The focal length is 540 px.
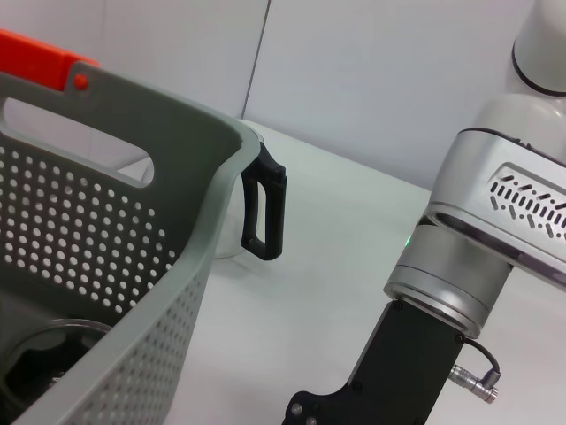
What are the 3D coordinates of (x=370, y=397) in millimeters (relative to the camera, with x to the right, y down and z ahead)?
(48, 93, 277)

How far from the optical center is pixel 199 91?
0.751m

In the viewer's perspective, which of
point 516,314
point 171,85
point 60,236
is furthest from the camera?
point 171,85

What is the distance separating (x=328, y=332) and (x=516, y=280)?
12.11 inches

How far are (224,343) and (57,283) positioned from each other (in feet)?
0.432

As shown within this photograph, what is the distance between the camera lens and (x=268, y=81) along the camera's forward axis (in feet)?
2.898

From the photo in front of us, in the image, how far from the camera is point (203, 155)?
30.7 cm

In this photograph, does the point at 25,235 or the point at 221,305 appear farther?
the point at 221,305

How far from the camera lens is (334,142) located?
34.98 inches

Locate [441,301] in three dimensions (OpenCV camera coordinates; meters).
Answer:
(0.083, 0.043, 0.273)

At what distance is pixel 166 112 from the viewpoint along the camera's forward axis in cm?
30.8

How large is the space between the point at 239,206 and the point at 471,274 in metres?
0.373

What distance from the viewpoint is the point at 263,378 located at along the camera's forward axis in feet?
1.326

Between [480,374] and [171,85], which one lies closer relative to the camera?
[480,374]

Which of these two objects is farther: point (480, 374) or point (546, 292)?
point (546, 292)

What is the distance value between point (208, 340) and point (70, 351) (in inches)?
4.49

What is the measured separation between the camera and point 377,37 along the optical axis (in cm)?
80.3

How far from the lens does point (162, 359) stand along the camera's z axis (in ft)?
0.859

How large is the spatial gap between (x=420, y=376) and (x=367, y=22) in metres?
0.642

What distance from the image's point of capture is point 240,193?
2.128 ft

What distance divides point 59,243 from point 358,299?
285 mm

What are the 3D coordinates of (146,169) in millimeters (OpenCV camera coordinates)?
(-156, -55, 644)

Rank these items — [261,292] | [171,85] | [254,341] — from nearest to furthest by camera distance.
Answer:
[254,341]
[261,292]
[171,85]
